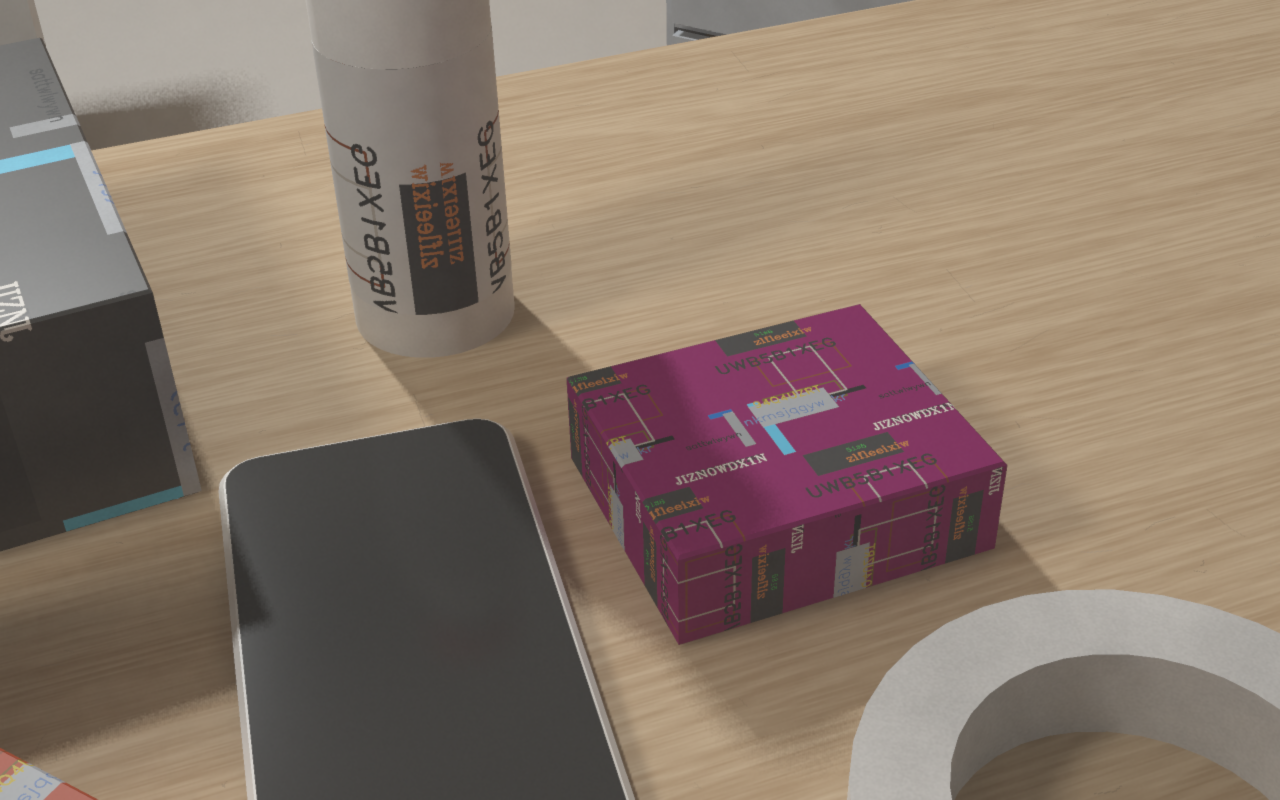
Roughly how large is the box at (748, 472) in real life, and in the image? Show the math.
Physical size ~ 9.0 cm
Edge pixels: (605, 516), (956, 409)
Apparent size = sqrt((956 - 605)**2 + (516 - 409)**2) = 367 px
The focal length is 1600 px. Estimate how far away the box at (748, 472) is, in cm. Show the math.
Distance from the camera = focal length * physical size / apparent size = 1600 * 9.0 / 367 = 39.2 cm
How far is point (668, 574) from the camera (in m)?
0.363
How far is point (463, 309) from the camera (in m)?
0.457
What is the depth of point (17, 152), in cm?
43.5
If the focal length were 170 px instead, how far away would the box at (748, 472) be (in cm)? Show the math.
Distance from the camera = focal length * physical size / apparent size = 170 * 9.0 / 367 = 4.2 cm
